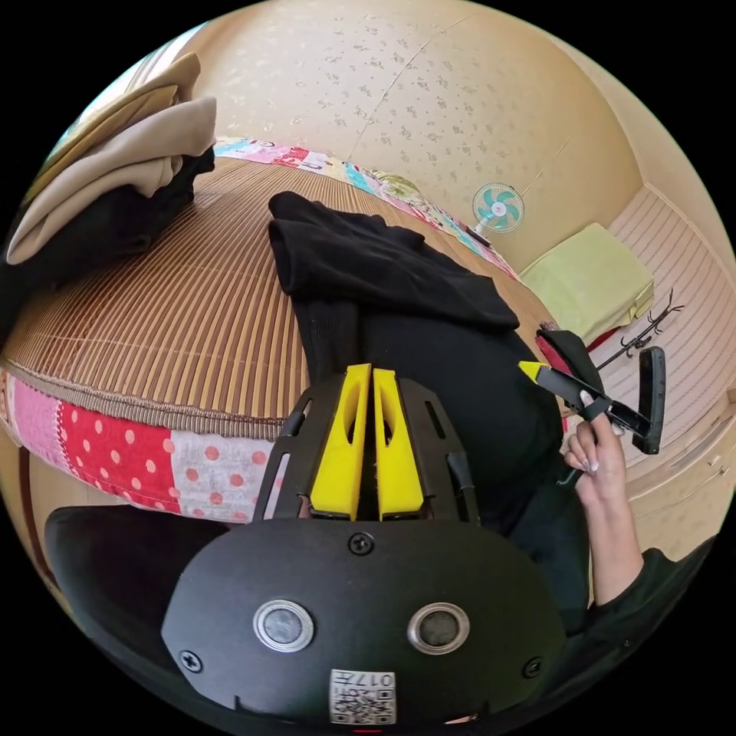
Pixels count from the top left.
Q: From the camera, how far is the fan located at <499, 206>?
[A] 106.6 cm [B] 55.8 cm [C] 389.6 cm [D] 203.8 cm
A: A
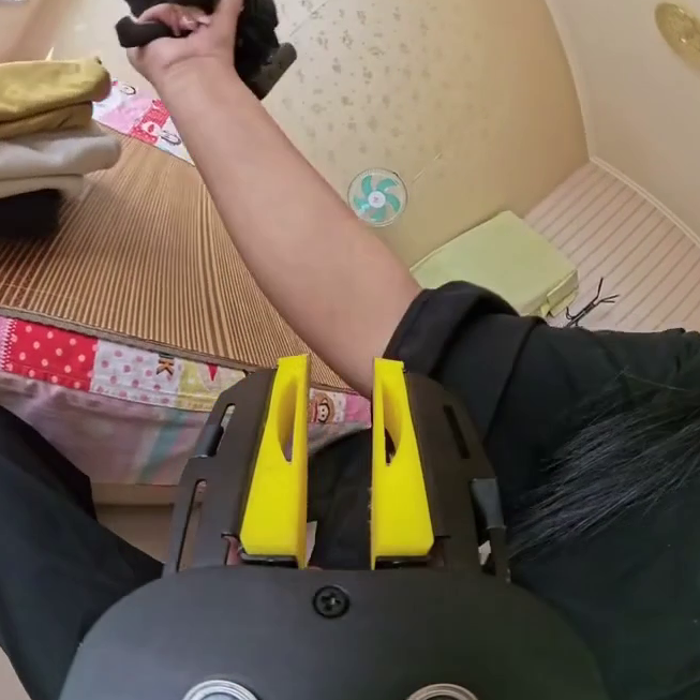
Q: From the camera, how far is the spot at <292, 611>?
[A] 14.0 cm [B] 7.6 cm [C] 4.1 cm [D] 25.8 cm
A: C
